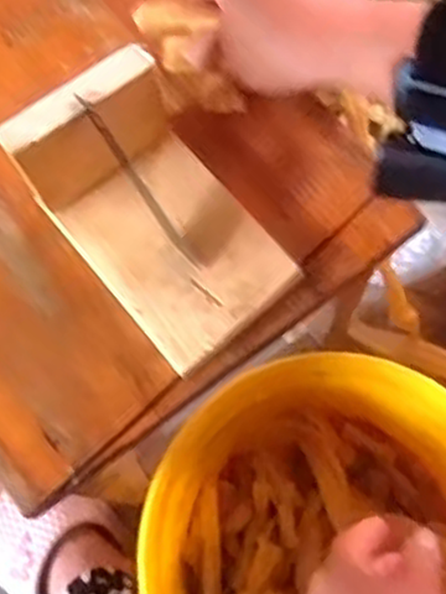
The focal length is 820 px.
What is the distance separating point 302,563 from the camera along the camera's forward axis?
685 millimetres

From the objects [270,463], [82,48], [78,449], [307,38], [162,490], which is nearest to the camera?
[307,38]

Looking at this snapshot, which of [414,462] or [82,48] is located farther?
[414,462]

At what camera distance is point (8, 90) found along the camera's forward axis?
45.1 cm

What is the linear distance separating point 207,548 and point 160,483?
0.415ft

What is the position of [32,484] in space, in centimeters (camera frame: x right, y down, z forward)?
(-8.5, 8.2, 38.9)

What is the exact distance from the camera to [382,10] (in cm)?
34.2

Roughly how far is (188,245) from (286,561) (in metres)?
0.371

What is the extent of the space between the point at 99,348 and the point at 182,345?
0.044 meters

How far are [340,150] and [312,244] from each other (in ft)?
0.186

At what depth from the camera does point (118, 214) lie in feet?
1.328

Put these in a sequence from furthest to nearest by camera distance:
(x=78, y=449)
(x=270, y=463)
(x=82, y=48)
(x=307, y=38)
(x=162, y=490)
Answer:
(x=270, y=463) → (x=162, y=490) → (x=82, y=48) → (x=78, y=449) → (x=307, y=38)

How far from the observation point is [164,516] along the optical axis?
59.2cm

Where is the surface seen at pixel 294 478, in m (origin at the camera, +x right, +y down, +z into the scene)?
(0.060, 0.147, 0.709)

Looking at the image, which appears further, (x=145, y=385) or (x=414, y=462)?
(x=414, y=462)

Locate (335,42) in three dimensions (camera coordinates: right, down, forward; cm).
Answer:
(4.9, -11.2, 34.6)

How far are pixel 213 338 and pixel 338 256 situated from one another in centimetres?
7.8

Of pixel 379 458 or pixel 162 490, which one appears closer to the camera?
pixel 162 490

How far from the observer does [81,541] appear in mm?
735

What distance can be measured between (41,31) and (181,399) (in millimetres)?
227

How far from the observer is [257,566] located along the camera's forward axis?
68.7 centimetres

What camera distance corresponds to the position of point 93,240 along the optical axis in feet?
1.323

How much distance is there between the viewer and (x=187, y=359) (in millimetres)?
388
